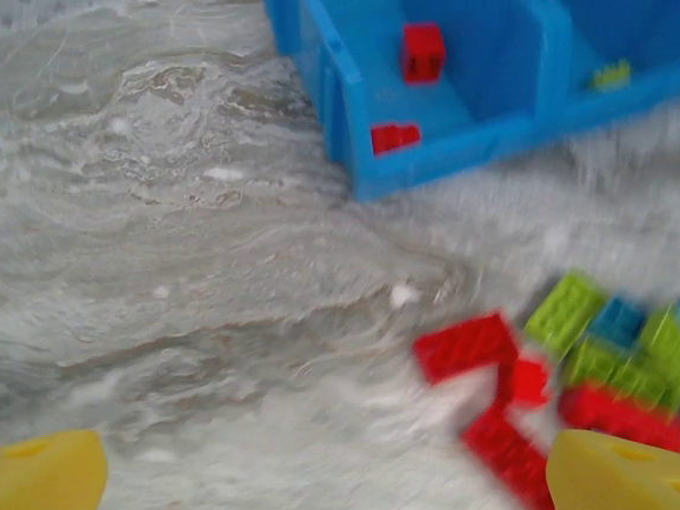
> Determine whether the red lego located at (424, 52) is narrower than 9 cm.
Yes.
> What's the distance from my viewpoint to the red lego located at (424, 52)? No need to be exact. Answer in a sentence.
Relative to the camera, the red lego located at (424, 52) sits at a depth of 40 cm.
